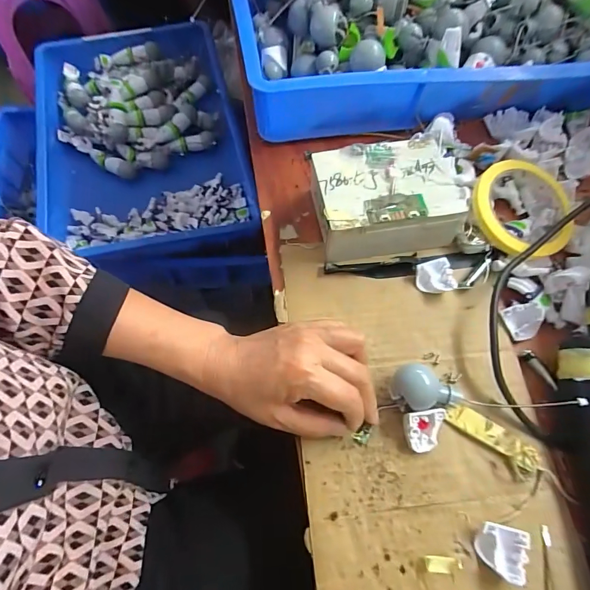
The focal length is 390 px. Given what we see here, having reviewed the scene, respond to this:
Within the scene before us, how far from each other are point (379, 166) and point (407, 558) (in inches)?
12.41

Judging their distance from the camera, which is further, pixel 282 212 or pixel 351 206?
pixel 282 212

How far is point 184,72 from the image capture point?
2.870ft

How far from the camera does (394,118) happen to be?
42.2 cm

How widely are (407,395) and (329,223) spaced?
0.15 m

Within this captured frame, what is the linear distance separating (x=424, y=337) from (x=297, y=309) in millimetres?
115

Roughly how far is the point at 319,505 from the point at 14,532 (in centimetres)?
19.0

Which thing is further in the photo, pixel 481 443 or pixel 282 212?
pixel 282 212

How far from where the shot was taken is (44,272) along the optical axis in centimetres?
28.3

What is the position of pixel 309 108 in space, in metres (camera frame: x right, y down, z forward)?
(0.015, -0.188, 0.395)

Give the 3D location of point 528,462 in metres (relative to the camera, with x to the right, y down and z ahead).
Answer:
(0.175, 0.126, 0.294)

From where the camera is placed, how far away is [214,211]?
0.75m

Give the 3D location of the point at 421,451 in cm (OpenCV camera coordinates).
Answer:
(9.7, 12.1, 30.2)

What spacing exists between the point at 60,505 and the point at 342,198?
31.9cm

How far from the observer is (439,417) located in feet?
0.99

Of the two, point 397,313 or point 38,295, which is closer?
point 38,295

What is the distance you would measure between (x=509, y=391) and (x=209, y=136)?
73.1cm

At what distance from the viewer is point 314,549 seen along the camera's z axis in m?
0.28

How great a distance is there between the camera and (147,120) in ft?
2.63

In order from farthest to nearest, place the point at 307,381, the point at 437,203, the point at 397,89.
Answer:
the point at 397,89 > the point at 437,203 > the point at 307,381

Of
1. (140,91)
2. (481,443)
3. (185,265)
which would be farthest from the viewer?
(140,91)

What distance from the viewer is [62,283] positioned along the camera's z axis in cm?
28.3

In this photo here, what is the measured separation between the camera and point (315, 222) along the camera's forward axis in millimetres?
397
